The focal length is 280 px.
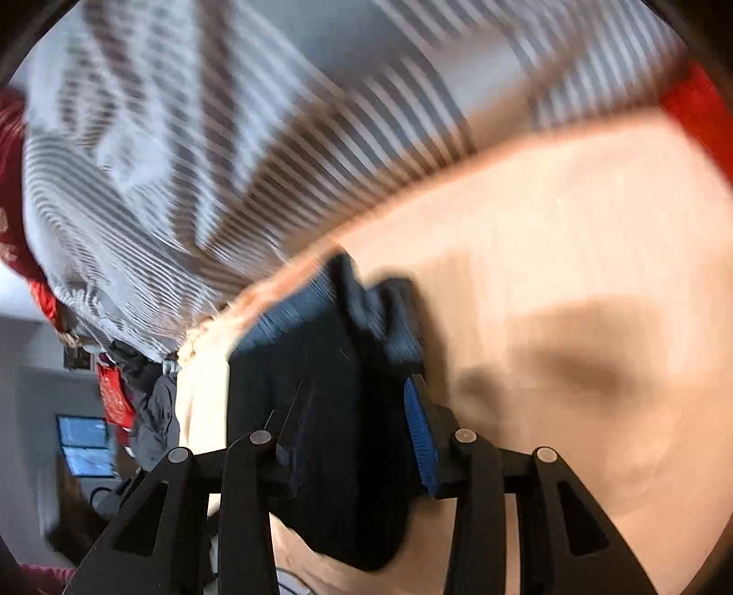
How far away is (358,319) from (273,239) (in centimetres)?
17.2

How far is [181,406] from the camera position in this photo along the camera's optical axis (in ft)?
1.893

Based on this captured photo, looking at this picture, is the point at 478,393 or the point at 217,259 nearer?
the point at 478,393

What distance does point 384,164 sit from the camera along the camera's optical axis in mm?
198

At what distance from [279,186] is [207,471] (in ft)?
0.690

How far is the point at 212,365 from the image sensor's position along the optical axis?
0.493 meters

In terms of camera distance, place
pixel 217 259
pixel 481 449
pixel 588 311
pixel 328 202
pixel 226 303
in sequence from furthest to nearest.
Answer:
1. pixel 226 303
2. pixel 217 259
3. pixel 328 202
4. pixel 588 311
5. pixel 481 449

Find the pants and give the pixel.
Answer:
[329,413]

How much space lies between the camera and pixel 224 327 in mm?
464

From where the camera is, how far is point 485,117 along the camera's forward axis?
0.489 feet

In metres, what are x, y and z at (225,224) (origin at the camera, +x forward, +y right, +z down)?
(0.254, -0.139, -0.089)

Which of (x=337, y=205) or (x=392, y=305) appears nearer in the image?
(x=392, y=305)

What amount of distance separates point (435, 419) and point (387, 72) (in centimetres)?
18.1

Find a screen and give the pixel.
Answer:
(87, 444)

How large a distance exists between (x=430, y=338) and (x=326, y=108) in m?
0.175

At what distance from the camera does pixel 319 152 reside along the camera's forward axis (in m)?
0.181

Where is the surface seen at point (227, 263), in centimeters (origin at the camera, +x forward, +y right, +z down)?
(33.8, -17.7, -6.5)

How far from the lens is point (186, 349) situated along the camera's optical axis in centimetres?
60.8

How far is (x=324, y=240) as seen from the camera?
308 millimetres
